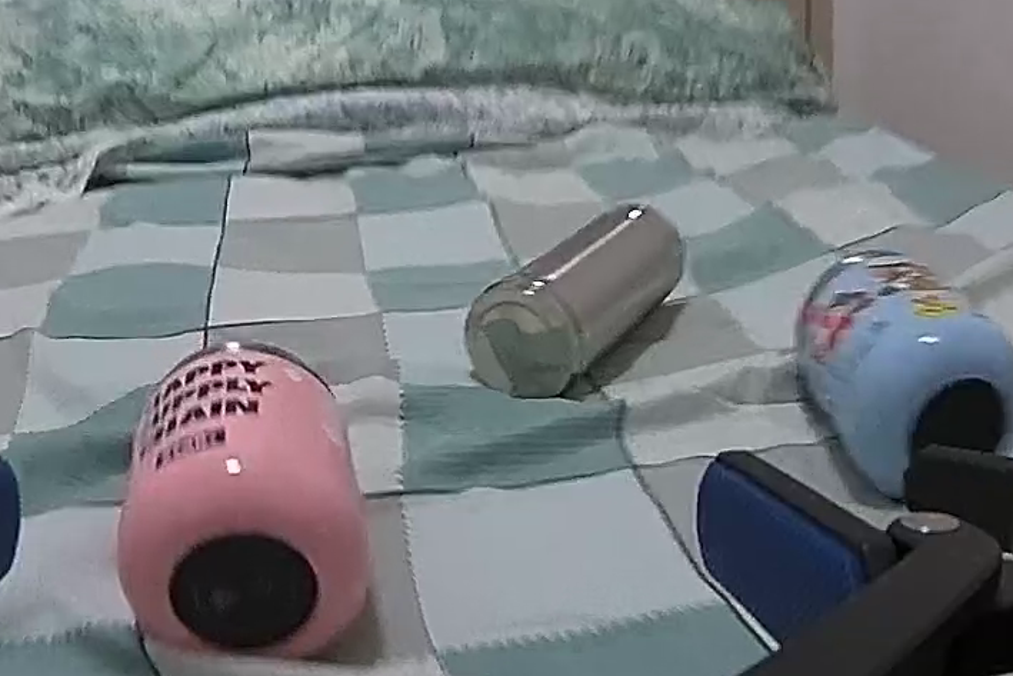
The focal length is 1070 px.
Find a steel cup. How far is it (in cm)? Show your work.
Location: (575, 320)
Edge pixels: (543, 255), (609, 353)
Span in the image = sqrt((609 - 543)**2 + (353 - 255)**2) = 118 px
True span ~ 6.0 cm
Depth = focal length * true span / span in the image = 1070 * 6.0 / 118 = 54.4 cm
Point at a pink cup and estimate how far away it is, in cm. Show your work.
Location: (242, 525)
Edge pixels: (124, 493), (364, 506)
Span in the image = sqrt((364 - 124)**2 + (506 - 493)**2) = 240 px
True span ~ 7.4 cm
Depth = focal length * true span / span in the image = 1070 * 7.4 / 240 = 33.0 cm
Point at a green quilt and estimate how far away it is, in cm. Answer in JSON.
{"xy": [110, 75], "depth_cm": 97.5}
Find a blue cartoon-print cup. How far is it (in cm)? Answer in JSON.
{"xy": [910, 375], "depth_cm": 36.8}
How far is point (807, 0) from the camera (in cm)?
231.7
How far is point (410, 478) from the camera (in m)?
0.429
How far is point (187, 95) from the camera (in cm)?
96.3
